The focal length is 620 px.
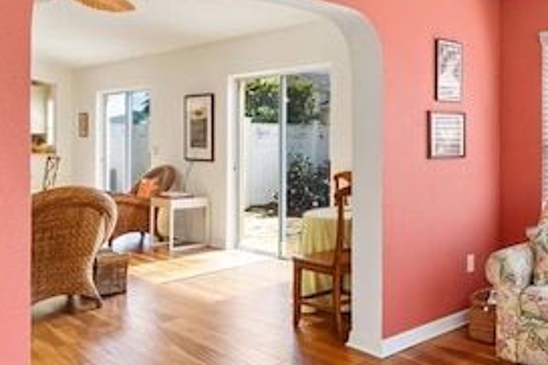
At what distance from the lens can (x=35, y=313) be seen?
5.00 metres

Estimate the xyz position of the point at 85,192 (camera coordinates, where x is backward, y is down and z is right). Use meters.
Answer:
(-4.83, 0.06, -1.29)

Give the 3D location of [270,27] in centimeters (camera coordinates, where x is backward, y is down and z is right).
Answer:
(-636, -158, 0)

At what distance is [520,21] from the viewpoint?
4144mm

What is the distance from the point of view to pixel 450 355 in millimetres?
3566

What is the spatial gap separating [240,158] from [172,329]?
9.84 feet

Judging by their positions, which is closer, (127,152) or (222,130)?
(222,130)

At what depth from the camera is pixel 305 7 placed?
333cm

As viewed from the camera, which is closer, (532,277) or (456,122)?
(532,277)

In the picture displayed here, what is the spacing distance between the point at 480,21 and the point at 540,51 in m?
0.48

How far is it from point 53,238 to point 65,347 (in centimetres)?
92

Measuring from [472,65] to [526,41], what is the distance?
0.47 metres

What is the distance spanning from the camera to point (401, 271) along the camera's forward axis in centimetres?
373

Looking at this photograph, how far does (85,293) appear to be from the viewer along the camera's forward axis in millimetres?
5018

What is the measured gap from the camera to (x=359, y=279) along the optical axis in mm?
3771

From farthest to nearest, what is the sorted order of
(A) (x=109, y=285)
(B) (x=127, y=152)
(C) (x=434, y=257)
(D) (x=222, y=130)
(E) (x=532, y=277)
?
(B) (x=127, y=152), (D) (x=222, y=130), (A) (x=109, y=285), (C) (x=434, y=257), (E) (x=532, y=277)

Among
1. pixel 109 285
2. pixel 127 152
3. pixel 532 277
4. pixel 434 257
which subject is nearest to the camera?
pixel 532 277

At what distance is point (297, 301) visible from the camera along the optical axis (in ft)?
14.1

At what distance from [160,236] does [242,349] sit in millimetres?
4279

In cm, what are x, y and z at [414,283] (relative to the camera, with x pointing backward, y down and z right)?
(-381, 63, 88)

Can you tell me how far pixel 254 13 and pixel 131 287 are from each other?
2653 millimetres

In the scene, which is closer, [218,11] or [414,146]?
[414,146]

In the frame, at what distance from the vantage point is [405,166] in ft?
12.2
